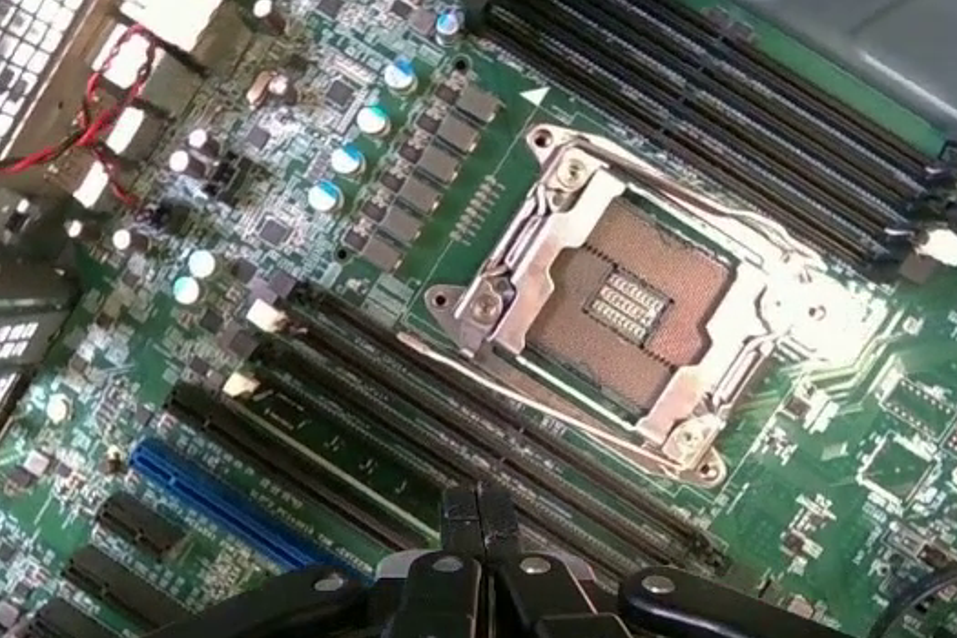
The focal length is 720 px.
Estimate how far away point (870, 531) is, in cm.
20.7
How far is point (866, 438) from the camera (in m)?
0.21
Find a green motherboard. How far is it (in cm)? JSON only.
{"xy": [866, 462], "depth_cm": 20.6}
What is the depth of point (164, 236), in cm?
22.0
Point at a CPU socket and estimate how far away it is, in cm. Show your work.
Pixel: (631, 303)
Edge pixels: (578, 427), (721, 202)
Apparent span = sqrt((721 - 578)^2 + (427 - 202)^2) = 267 px
True span ≈ 7.7 cm
Depth = focal length * true span / apparent span = 720 * 7.7 / 267 = 20.8 cm
